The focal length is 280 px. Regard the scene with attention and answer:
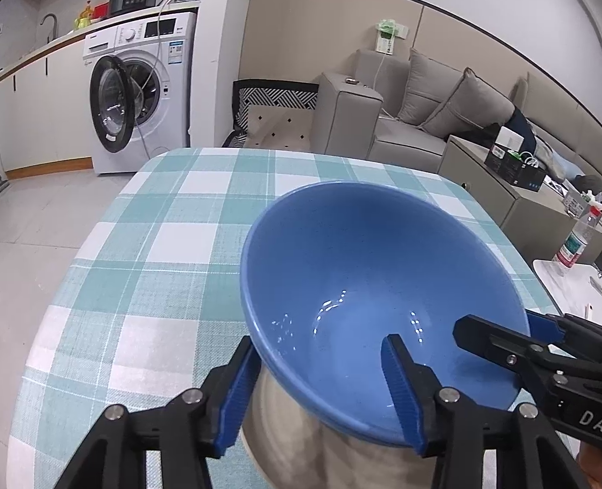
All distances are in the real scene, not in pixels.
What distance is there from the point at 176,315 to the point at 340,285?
0.153 m

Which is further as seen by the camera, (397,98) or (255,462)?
(397,98)

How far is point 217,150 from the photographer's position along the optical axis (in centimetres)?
52.6

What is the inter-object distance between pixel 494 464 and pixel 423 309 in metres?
0.166

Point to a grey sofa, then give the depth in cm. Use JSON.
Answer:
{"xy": [439, 102], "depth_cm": 128.8}

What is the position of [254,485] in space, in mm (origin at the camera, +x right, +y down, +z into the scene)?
(-35, 159, 134)

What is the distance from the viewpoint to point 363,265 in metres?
0.201

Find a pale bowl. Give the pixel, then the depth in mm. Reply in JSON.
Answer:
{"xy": [325, 476], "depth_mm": 136}

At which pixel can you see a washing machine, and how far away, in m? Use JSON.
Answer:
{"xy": [142, 79], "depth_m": 0.985}

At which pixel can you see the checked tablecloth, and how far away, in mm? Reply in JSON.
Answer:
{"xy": [165, 248], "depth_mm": 298}

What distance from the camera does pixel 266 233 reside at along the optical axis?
145 millimetres

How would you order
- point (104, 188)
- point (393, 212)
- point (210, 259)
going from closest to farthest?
point (393, 212)
point (210, 259)
point (104, 188)

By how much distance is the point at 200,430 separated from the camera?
6.2cm

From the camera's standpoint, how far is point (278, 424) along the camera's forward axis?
0.514 feet

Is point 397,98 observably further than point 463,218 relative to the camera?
Yes

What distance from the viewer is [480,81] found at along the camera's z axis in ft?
3.254

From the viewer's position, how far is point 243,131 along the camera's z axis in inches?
68.47

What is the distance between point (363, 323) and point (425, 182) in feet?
1.535

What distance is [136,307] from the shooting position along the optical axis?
0.232 m

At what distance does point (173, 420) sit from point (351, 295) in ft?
0.500

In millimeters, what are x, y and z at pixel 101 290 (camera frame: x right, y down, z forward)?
(-212, 43, 238)

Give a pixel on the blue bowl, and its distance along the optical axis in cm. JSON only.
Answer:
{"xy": [371, 262], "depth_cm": 20.2}
